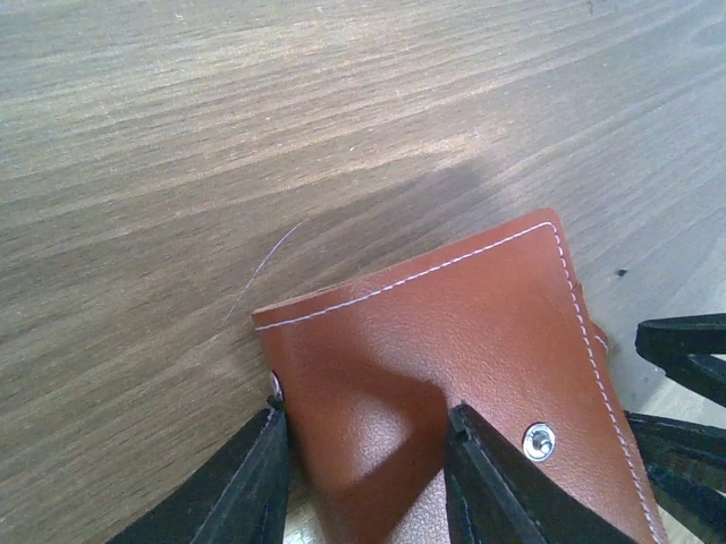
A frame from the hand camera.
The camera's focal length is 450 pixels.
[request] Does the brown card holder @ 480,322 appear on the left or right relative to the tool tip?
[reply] I'd say right.
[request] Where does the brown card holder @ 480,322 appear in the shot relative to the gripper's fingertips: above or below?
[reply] The brown card holder @ 480,322 appears above the gripper's fingertips in the shot.
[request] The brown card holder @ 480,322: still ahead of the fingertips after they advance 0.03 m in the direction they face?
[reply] No
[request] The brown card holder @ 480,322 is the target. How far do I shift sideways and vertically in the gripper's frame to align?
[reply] It's 0.025 m to the right and 0.021 m up.
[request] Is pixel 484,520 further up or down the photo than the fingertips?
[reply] Pixel 484,520 is further down in the photo.
